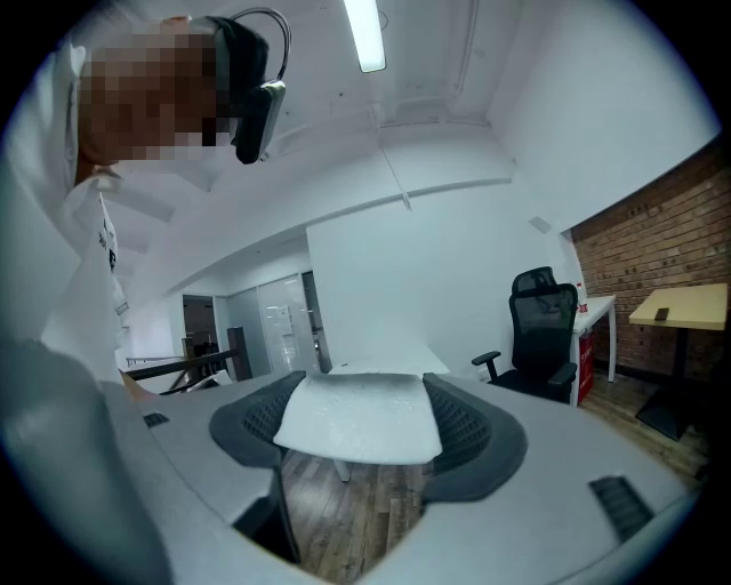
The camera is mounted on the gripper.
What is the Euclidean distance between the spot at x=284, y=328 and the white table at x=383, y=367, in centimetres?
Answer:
roughly 399.7 centimetres
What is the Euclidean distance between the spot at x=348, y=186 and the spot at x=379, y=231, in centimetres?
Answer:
roughly 65.0 centimetres
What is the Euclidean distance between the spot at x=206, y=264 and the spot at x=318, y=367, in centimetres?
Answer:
roughly 343.3 centimetres
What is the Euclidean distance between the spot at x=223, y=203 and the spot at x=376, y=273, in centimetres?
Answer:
roughly 273.1 centimetres
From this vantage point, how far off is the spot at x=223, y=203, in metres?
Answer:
Its depth is about 2.140 metres.
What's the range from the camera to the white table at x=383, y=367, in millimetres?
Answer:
1231 millimetres.
